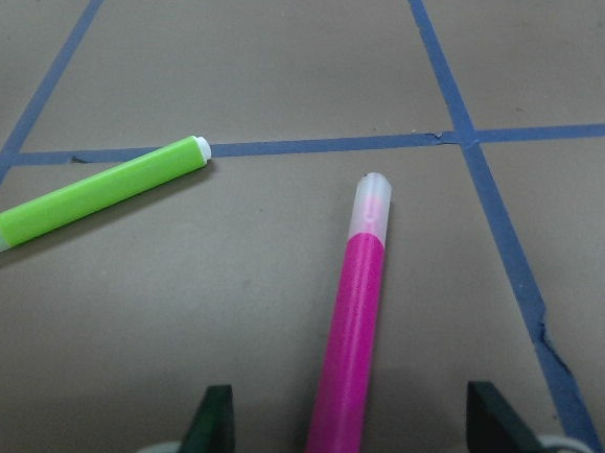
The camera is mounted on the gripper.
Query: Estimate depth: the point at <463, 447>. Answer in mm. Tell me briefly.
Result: About 151 millimeters.
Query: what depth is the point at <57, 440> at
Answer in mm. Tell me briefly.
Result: Approximately 160 millimeters.
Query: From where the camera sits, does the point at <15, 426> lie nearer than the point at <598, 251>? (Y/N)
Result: Y
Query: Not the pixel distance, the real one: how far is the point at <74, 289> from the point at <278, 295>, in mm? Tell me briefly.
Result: It's about 84 millimeters.
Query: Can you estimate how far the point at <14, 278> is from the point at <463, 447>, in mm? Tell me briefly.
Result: They're about 186 millimeters apart.
